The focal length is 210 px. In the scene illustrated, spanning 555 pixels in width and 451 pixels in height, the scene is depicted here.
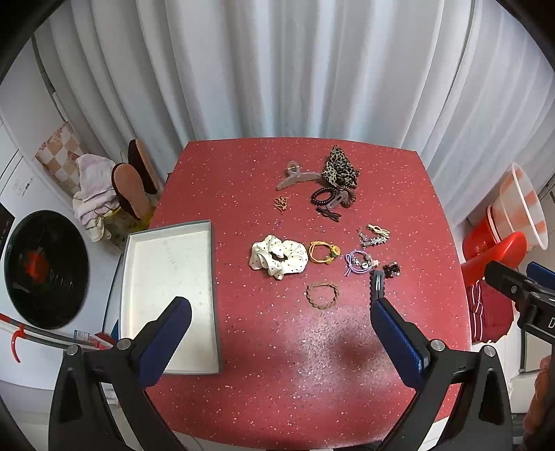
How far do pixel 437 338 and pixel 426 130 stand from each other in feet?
2.068

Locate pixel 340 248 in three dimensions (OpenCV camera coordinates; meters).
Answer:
(0.121, 0.021, 0.420)

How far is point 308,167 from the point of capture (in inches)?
20.93

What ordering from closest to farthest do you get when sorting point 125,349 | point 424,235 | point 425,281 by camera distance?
point 125,349 → point 425,281 → point 424,235

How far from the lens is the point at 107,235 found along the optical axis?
671 mm

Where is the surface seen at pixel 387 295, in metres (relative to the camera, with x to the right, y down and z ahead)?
(0.208, 0.110, 0.369)

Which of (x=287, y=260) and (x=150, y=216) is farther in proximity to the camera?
(x=150, y=216)

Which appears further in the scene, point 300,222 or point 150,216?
point 150,216

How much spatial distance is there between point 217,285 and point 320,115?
1.944 feet

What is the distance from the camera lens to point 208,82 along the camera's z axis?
0.500 m

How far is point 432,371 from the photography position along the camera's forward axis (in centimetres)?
5.1

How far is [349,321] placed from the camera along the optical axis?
0.350 meters

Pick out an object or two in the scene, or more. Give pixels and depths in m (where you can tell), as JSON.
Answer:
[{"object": "white dotted scrunchie", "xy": [278, 256], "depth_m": 0.394}, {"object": "leopard-print scrunchie", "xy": [340, 168], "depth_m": 0.477}, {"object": "dark bow clip", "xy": [329, 214], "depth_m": 0.456}, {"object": "red speckled desk", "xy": [278, 364], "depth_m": 0.319}, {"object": "black coil tie", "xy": [324, 196]}, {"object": "small bronze clip", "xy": [281, 204], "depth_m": 0.474}]

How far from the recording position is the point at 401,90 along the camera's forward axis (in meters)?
0.447

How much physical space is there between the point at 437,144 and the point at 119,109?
1172 millimetres

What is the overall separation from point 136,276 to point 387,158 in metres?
0.737

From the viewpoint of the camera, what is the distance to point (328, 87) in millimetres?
522

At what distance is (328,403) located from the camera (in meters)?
0.279
